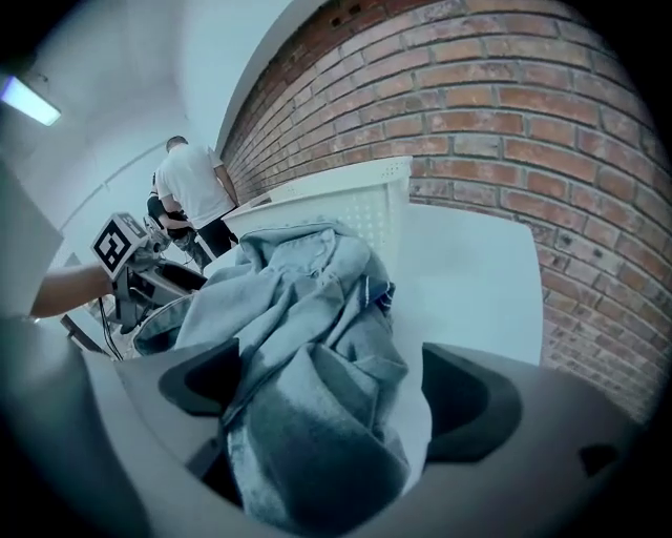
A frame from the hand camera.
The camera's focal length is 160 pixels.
lens-to-point (251, 146) distance (mm):
907
point (281, 136) vs point (458, 311) closest:
point (458, 311)
Distance (point (350, 179), point (454, 328)) (mm):
358
